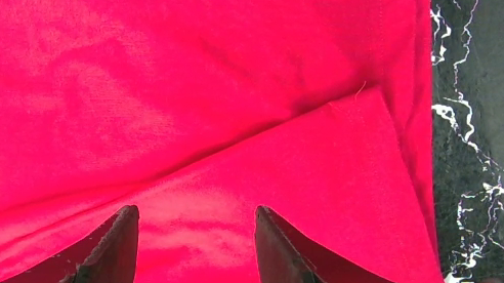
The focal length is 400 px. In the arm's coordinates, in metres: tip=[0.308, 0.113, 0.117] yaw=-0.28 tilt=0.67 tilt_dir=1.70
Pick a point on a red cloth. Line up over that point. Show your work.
Red cloth: at (200, 69)
Where the gripper would land: (244, 154)
Error right in the image ≈ -0.027 m
Error up in the image ≈ 0.048 m
Image right, in the arm's axes = (cos(yaw), sin(yaw)) = (cos(-0.28), sin(-0.28)) = (0.961, -0.276)
Image up, in the arm's axes = (-sin(yaw), cos(yaw)) = (0.276, 0.961)
Move = error right * image right + error up * image up = -0.027 * (0.961, -0.276) + 0.048 * (0.276, 0.961) = (-0.013, 0.054) m
New position = tip + move = (0.308, 0.113) + (-0.013, 0.054) = (0.295, 0.167) m
Distance to move = sqrt((-0.013)^2 + 0.054^2) = 0.056 m
Lined up already (within 0.02 m)? 0.056 >= 0.02, so no
